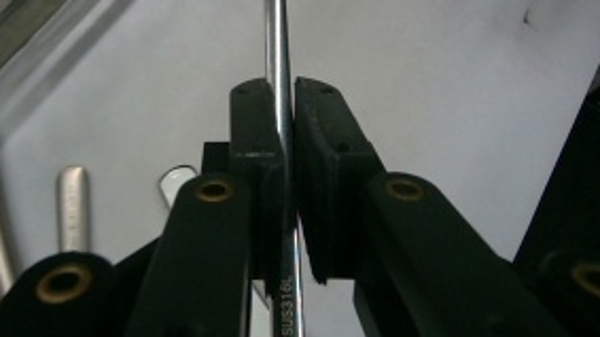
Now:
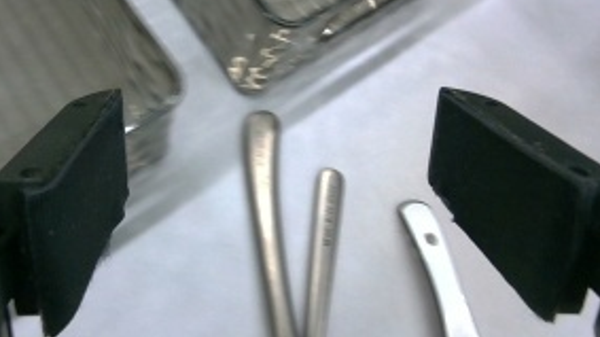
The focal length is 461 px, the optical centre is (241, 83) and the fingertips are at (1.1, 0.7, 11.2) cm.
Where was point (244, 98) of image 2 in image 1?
out of view
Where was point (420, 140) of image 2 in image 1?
[177, 93]
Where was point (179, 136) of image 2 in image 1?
out of view
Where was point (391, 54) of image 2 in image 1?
[127, 1]
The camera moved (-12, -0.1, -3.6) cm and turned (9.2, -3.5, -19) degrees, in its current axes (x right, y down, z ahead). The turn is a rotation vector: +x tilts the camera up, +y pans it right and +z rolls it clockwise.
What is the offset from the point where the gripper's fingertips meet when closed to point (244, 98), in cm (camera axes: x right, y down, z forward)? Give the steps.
Match in image 1: out of view, so can't triangulate
Estimated depth ≈ 24.1 cm
Right of the camera = (x - centre x) · depth / focal length = (244 - 241) · 24.1 / 461 = 0.2 cm
Down from the camera = (y - centre y) · depth / focal length = (98 - 83) · 24.1 / 461 = 0.8 cm
Offset = (right, down, depth) - fingertips = (0.2, 0.8, 24.1) - (1.1, 0.7, 11.2) = (-0.9, 0.1, 12.9) cm
Between the fingers? no
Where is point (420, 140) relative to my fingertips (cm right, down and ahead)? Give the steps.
Match in image 1: (177, 93)
Lens distortion: small
Corrected for the turn = (177, 93) rotated by (-9.2, 3.5, 19) degrees = (192, 149)
Shift in x = 192 - 420 = -228 px
Pixels from centre = 192 - 241 = -49 px
Depth = (focal length · move right - pixels from centre · move ahead) / shift = (461 · (-12) - (-49) · (-3.6)) / (-228) = (-5532 - 176.4) / (-228) = -5708.4 / (-228) = 25.0 cm
Right of the camera = (x - centre x) · depth / focal length = (420 - 241) · 25.0 / 461 = 9.7 cm
Down from the camera = (y - centre y) · depth / focal length = (140 - 83) · 25.0 / 461 = 3.1 cm
Offset = (right, down, depth) - fingertips = (9.7, 3.1, 25.0) - (1.1, 0.7, 11.2) = (8.6, 2.4, 13.8) cm
Between the fingers? no
